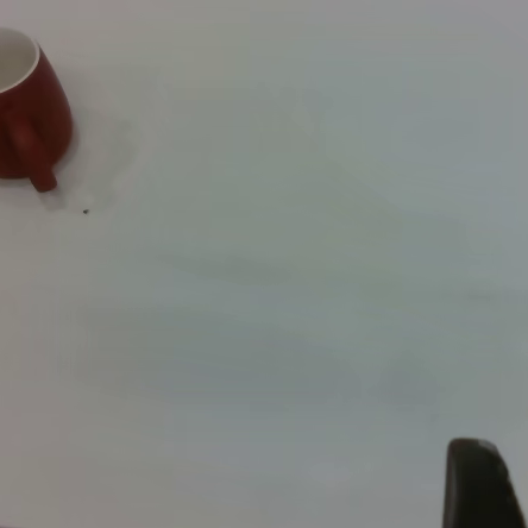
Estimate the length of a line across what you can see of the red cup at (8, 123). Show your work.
Real span ≈ 10.7 cm
Edges: (8, 30), (8, 177)
Span in the image = 177 - 30 = 147 px
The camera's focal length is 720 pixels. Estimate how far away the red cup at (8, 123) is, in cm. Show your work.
Distance from the camera = focal length * real span / span in the image = 720 * 10.7 / 147 = 52.4 cm
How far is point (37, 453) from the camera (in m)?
0.462
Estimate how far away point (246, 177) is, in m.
0.577
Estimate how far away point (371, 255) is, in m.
0.543
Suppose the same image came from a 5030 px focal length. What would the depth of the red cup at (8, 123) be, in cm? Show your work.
Distance from the camera = focal length * real span / span in the image = 5030 * 10.7 / 147 = 366.1 cm
